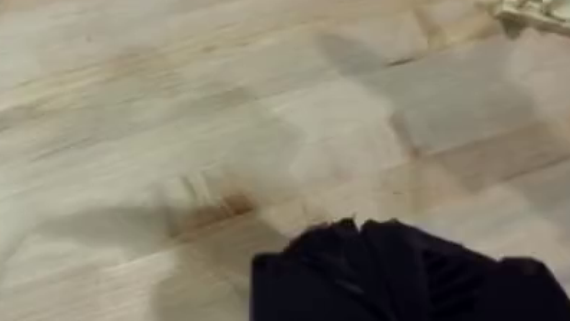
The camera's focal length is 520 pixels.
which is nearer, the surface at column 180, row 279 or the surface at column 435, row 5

surface at column 180, row 279

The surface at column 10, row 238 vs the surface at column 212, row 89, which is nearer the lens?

surface at column 10, row 238

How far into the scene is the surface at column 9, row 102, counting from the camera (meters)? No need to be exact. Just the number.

0.41

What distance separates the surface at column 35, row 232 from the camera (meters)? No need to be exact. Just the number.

0.39

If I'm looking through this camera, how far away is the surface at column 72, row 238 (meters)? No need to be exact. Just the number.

0.40

